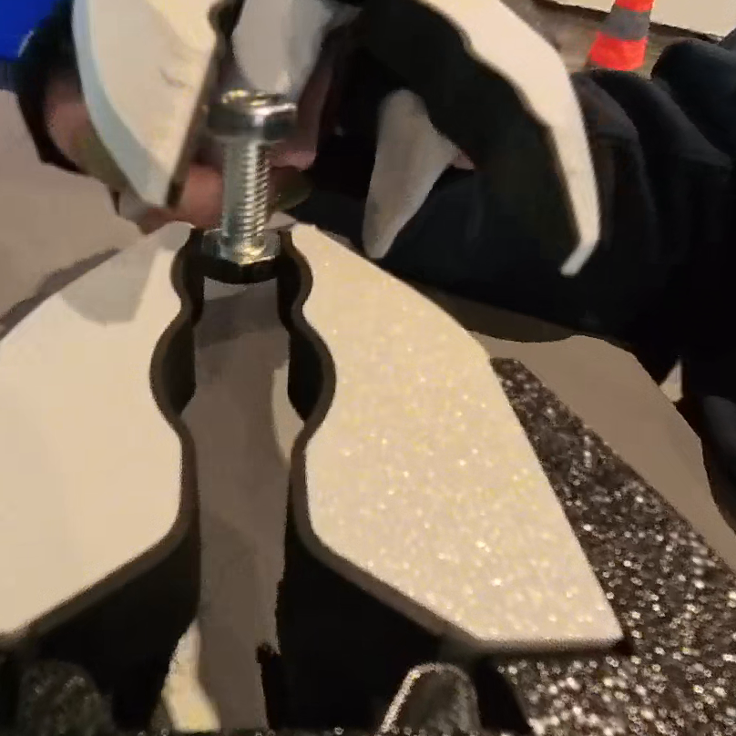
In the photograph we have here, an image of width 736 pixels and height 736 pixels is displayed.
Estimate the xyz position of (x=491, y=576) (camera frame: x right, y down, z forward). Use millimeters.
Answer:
(10, 19, 74)

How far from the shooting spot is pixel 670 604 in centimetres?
7.5

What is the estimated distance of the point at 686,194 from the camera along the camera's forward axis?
12.92 inches

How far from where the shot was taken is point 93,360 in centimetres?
9.0

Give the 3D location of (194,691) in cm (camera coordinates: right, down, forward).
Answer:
(-4.1, 7.2, 17.0)

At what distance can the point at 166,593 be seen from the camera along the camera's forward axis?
71 mm

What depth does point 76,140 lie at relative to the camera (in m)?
0.144

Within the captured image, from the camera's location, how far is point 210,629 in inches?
7.15

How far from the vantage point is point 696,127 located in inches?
12.97

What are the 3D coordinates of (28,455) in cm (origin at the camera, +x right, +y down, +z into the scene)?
(-3.8, 1.0, 7.7)

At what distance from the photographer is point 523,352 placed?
31.7cm

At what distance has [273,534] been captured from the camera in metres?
0.208
